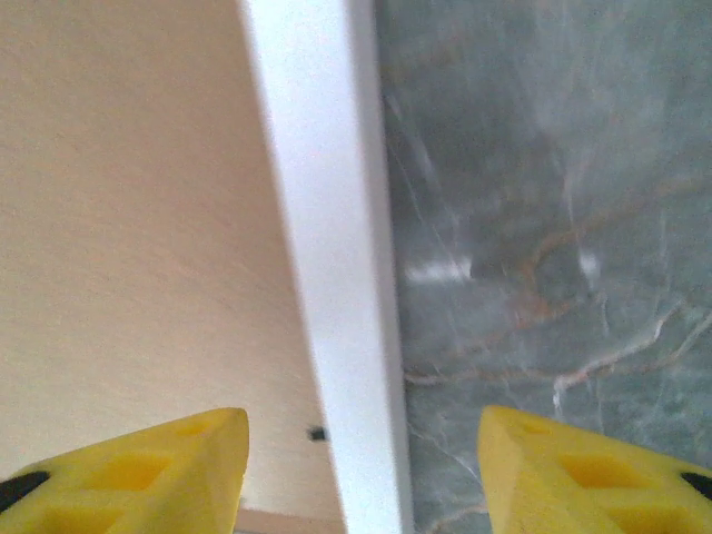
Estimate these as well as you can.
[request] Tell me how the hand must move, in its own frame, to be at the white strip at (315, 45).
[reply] left by 9 millimetres, up by 74 millimetres and forward by 20 millimetres
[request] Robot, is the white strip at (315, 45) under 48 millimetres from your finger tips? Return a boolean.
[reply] false
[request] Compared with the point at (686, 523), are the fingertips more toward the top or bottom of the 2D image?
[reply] top
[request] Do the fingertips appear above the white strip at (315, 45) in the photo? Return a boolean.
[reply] false
